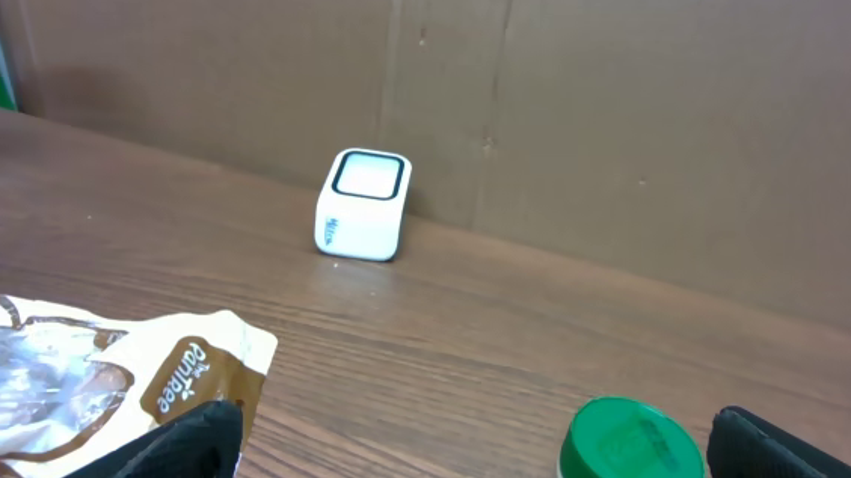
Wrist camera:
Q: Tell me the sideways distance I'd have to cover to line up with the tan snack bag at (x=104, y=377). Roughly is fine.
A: left 22 cm
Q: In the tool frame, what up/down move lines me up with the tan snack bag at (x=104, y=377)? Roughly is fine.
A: down 12 cm
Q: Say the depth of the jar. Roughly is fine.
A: 22 cm
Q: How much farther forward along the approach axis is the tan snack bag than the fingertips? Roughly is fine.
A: 16 cm
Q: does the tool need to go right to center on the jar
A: yep
